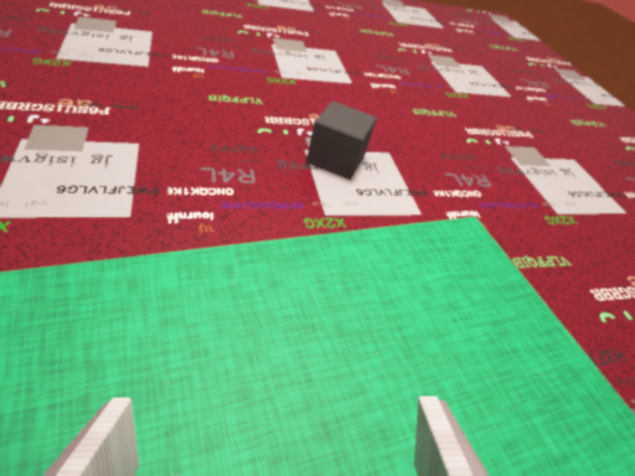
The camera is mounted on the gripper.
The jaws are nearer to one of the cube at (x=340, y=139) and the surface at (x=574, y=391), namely the surface at (x=574, y=391).
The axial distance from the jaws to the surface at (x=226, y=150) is 9.7 inches.
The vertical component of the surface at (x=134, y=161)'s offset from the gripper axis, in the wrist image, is 2.1 inches up.
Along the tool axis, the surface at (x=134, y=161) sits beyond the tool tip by 8.4 inches.
